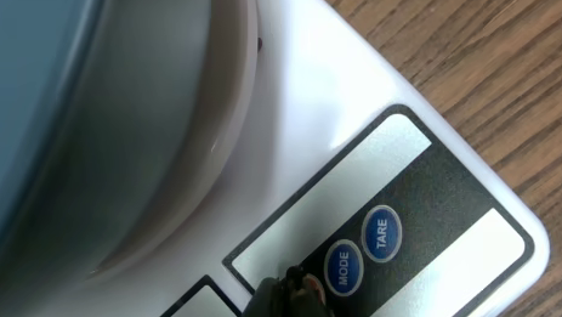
Prompt: What distance separates the spot at pixel [163, 264] from the spot at pixel [543, 23]?
A. 13.9 cm
B. 22.6 cm
C. 5.2 cm
D. 8.5 cm
Response: A

Prompt: At what distance from the camera does the spot at pixel [387, 96] appear?
A. 40.7 cm
B. 78.7 cm
C. 10.9 cm
D. 21.0 cm
Response: C

Prompt: Range to the spot at pixel [533, 139]?
A. 12.0 cm
B. 7.5 cm
Response: A

Prompt: Along the viewing direction, how far away is the spot at pixel [543, 23]?
A. 25.0 cm
B. 12.2 cm
Response: B

Prompt: At what distance from the camera does the spot at pixel [489, 294] appear?
A. 10.5 cm
B. 22.5 cm
Response: A

Prompt: Find the distance between the spot at pixel [344, 122] and the camera.
A. 5.3 cm
B. 11.0 cm
Response: B

Prompt: What's the length of the vector from the spot at pixel [533, 139] to the spot at pixel [387, 96]?
A. 5.1 cm
B. 7.2 cm
C. 10.2 cm
D. 3.7 cm
Response: A

Prompt: depth from camera for the spot at pixel [163, 264]
A. 7.8 cm
B. 11.5 cm
Response: B

